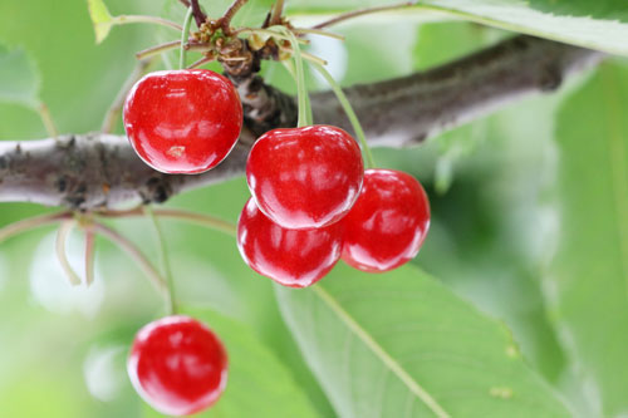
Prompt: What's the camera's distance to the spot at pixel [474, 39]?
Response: About 0.380 m.

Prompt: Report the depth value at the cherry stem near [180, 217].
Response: About 0.287 m.

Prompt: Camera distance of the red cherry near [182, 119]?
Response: About 0.204 m.

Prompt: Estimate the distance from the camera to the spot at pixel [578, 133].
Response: About 0.361 m.

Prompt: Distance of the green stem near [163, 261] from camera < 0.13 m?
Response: Nope.

